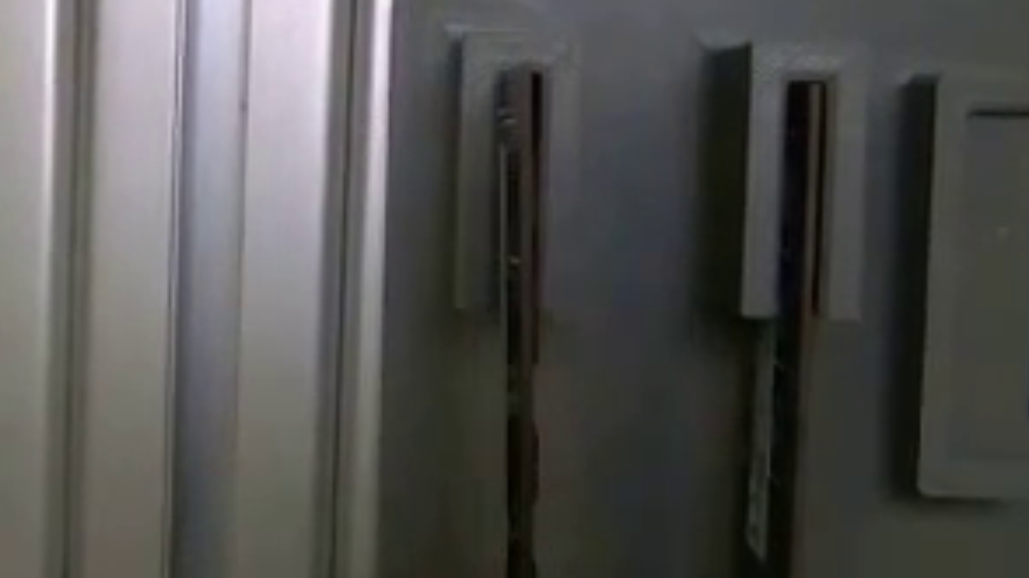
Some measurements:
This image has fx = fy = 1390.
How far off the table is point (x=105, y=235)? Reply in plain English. Its height is 0.000m.
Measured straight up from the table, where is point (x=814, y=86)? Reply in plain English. Its height is 0.032m.
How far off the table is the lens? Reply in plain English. The camera is at 0.201m.
